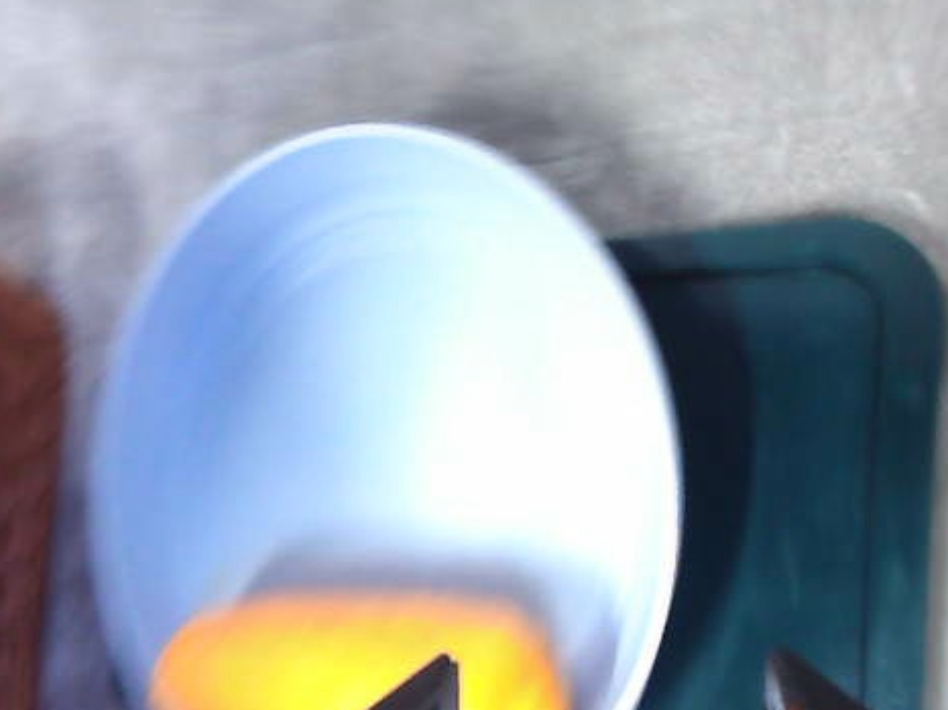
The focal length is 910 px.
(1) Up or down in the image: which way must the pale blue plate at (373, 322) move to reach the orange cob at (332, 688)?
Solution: down
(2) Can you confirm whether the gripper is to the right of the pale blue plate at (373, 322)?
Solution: Yes.
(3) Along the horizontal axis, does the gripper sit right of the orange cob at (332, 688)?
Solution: Yes.
